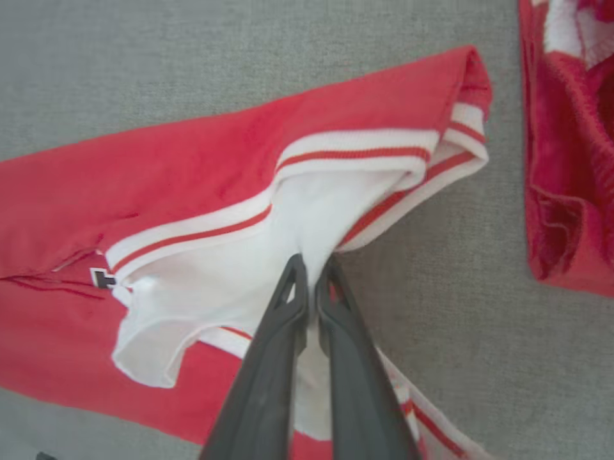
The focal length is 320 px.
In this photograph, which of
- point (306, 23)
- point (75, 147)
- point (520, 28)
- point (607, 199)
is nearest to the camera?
point (607, 199)

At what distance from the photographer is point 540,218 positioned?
0.115 m

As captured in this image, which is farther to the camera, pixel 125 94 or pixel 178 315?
pixel 125 94

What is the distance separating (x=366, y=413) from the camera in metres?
0.057

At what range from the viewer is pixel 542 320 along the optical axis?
119mm

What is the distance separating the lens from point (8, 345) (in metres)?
0.185

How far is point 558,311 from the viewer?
0.117 m

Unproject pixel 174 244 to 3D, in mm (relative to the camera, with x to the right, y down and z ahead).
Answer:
(-56, 6, 136)

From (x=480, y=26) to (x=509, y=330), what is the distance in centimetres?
12.7

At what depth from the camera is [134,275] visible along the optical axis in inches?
5.34

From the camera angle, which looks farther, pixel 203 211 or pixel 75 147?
pixel 75 147

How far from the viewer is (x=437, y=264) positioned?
0.418ft

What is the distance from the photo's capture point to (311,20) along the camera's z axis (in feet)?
0.474

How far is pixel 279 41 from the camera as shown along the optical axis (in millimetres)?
147

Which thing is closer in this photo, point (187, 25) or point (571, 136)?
point (571, 136)

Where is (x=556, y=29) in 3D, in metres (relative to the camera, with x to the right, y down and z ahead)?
(0.079, -0.064, 0.093)

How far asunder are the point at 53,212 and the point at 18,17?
143 millimetres

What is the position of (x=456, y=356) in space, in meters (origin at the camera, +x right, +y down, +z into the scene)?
(0.062, 0.053, 0.128)

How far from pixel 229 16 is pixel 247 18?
0.033 feet

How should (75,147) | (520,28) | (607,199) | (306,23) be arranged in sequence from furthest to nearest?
1. (75,147)
2. (306,23)
3. (520,28)
4. (607,199)

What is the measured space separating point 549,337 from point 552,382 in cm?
1.9

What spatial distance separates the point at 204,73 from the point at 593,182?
16.5 centimetres

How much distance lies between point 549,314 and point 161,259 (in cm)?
15.9
